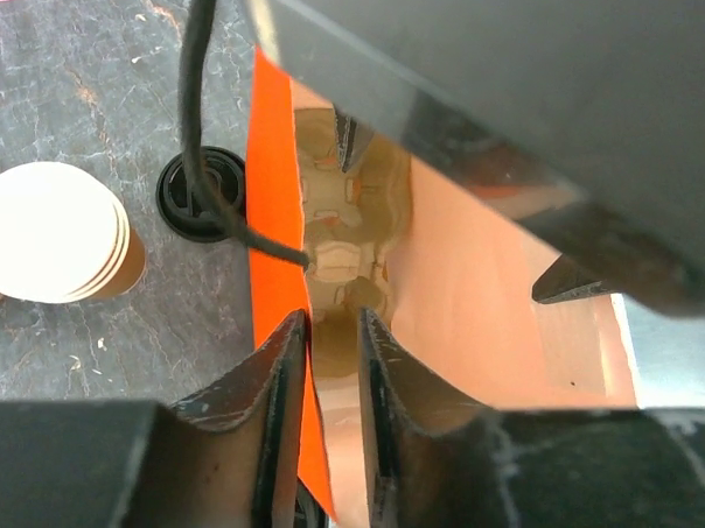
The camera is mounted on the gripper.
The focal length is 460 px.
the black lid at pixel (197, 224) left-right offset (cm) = 12.1 left
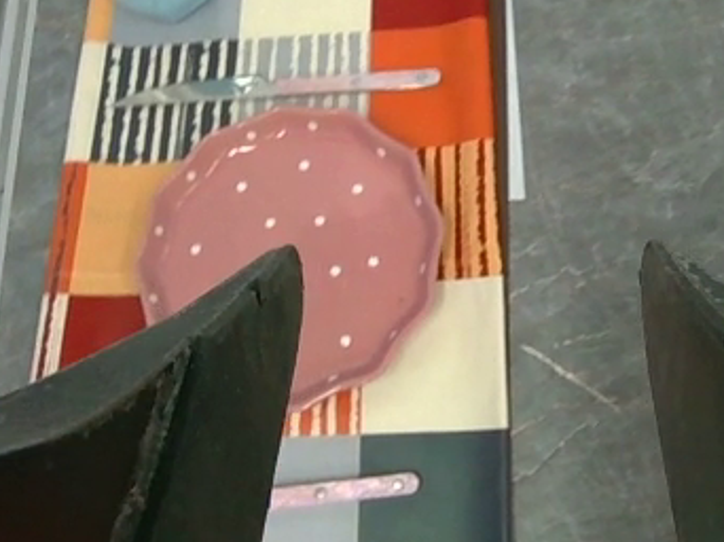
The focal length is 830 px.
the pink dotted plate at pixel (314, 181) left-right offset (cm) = 10.8 left
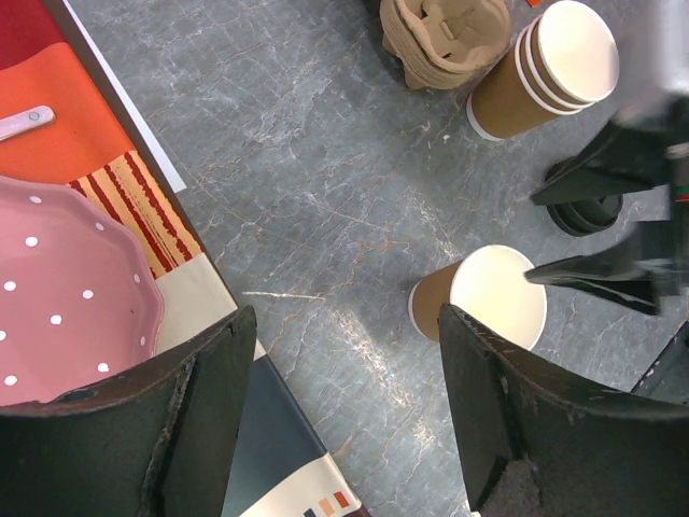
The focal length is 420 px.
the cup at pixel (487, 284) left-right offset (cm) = 10.2 right
